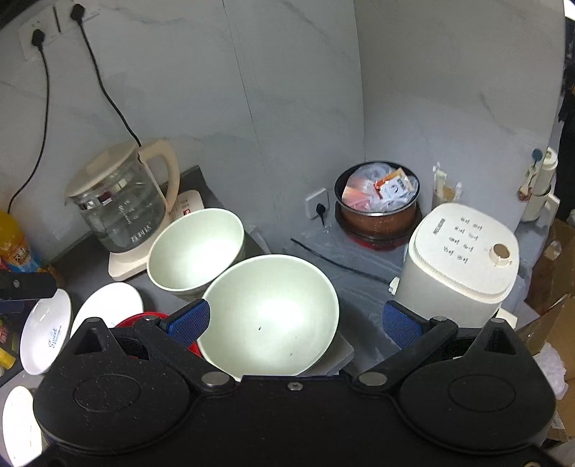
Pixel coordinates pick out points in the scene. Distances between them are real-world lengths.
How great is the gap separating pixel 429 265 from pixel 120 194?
0.465m

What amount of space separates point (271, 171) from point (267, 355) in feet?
1.704

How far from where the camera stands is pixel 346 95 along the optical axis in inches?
27.51

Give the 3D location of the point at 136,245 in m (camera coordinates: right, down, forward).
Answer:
(-0.264, 0.013, 0.388)

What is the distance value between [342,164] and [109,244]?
715 mm

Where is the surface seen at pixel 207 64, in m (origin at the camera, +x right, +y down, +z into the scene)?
(-0.182, -0.357, 0.447)

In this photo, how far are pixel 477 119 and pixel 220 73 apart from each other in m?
0.584

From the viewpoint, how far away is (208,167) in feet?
1.921

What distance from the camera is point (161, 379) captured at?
5.1cm

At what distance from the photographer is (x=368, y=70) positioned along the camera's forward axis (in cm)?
65.1

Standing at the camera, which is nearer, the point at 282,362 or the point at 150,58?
the point at 282,362

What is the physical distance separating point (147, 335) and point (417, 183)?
2.176 ft

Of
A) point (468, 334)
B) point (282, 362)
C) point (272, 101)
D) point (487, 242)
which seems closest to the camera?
point (468, 334)

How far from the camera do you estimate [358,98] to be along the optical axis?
0.729 m

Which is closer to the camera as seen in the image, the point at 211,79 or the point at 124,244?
the point at 124,244

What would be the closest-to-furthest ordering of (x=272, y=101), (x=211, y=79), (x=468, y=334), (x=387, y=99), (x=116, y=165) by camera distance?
(x=468, y=334) < (x=116, y=165) < (x=211, y=79) < (x=272, y=101) < (x=387, y=99)

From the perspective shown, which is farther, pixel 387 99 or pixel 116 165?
pixel 387 99

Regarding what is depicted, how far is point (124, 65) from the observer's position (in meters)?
0.346

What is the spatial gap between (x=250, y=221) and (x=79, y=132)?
0.511 m

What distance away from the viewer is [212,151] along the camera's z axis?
1.869 ft

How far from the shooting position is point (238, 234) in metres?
0.360

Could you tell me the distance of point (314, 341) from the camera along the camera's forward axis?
0.271 meters

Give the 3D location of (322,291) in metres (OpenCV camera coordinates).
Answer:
(0.028, 0.056, 0.272)
